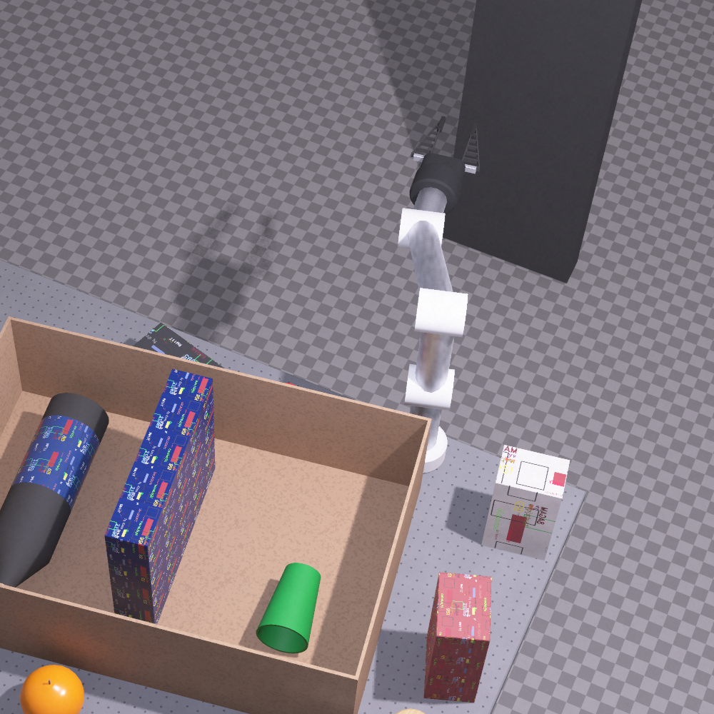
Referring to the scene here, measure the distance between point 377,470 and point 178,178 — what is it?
163.9 centimetres

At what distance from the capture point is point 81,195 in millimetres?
3831

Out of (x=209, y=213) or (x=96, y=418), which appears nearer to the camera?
(x=96, y=418)

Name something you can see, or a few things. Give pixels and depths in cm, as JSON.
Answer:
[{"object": "cup", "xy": [290, 610], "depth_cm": 220.6}]

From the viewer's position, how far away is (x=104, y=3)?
166.12 inches

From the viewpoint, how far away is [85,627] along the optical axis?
211.7cm

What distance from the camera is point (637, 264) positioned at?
380.2 centimetres

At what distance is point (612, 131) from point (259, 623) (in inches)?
85.10

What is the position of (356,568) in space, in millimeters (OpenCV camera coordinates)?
(0, 289, 2327)

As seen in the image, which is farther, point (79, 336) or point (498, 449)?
point (498, 449)

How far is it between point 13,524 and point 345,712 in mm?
505

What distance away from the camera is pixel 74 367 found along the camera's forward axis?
2.393 m

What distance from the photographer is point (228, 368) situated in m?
2.524

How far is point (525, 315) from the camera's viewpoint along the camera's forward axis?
12.117 ft

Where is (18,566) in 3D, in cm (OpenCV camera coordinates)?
(-44.3, 27.4, 222.5)

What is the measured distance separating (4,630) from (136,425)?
39.0 cm

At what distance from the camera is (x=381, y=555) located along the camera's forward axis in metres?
2.341

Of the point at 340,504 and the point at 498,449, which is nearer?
the point at 340,504
